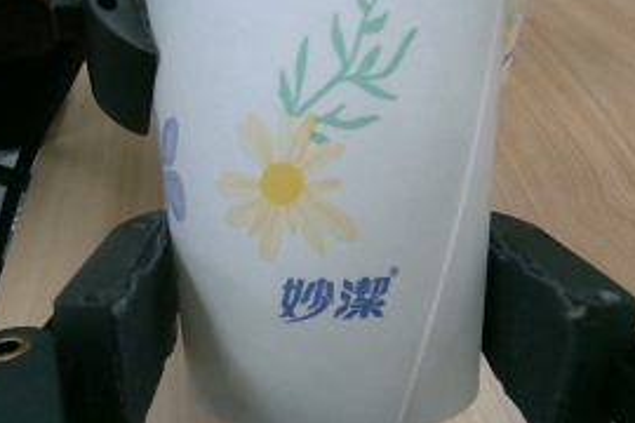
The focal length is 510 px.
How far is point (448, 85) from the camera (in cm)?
6.5
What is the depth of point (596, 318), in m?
0.065
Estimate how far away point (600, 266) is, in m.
0.207
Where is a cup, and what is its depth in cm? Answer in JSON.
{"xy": [330, 38], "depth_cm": 6.1}
